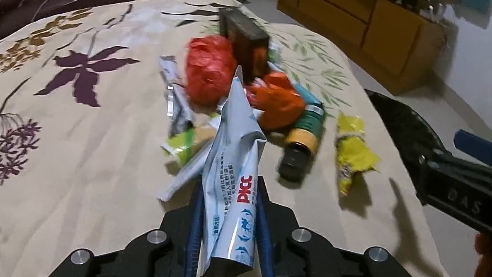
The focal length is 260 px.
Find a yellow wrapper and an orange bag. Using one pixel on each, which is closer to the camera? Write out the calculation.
Yellow wrapper: pixel (356, 158), depth: about 15.8 cm
Orange bag: pixel (273, 94), depth: about 18.5 cm
Depths: 15.8 < 18.5
Answer: yellow wrapper
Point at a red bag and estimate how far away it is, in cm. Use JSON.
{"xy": [211, 64], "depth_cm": 21.0}
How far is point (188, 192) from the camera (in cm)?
16.4
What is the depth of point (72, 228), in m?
0.13
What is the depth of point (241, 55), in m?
0.24
